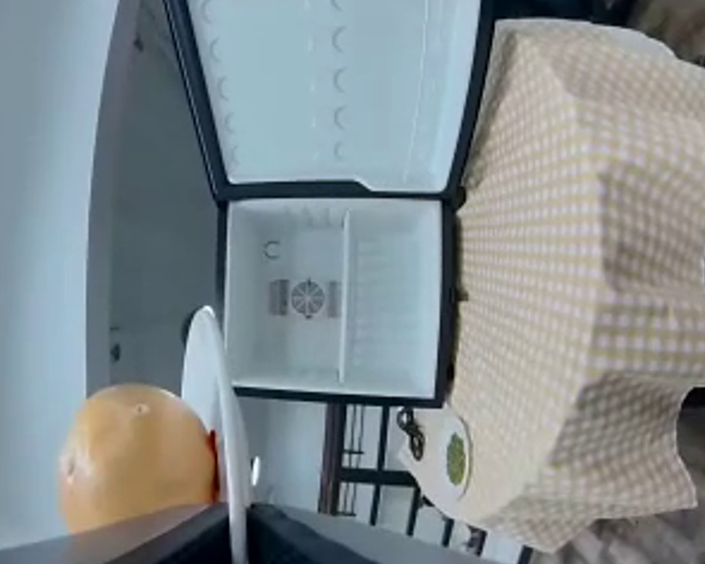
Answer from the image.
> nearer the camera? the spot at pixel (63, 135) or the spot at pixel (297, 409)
spot at pixel (63, 135)
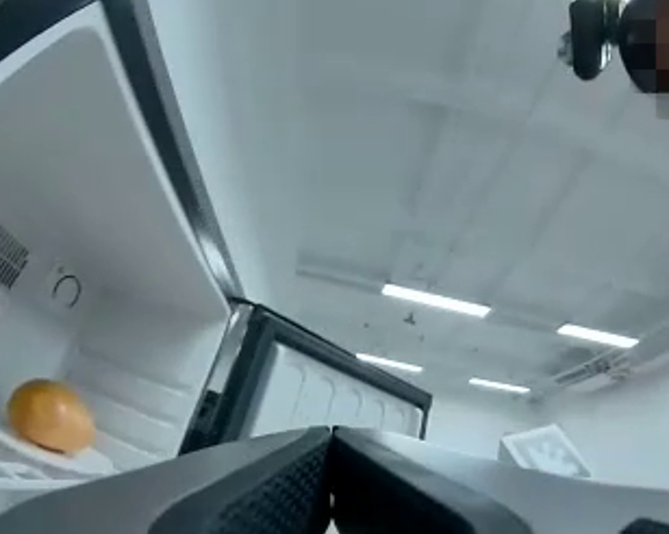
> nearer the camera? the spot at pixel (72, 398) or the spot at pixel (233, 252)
spot at pixel (72, 398)
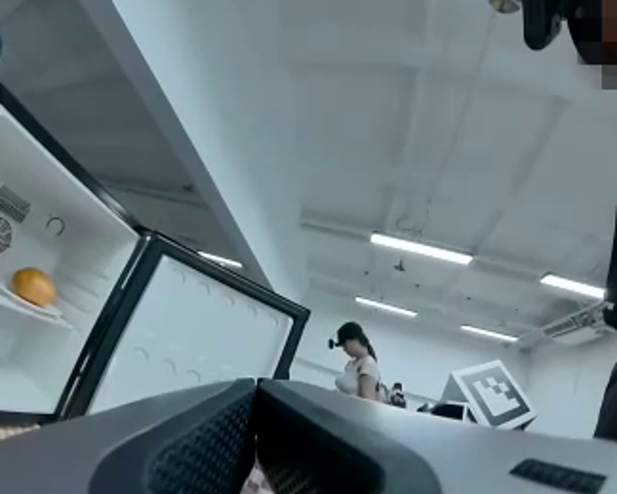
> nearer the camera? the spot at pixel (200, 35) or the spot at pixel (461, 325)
spot at pixel (200, 35)
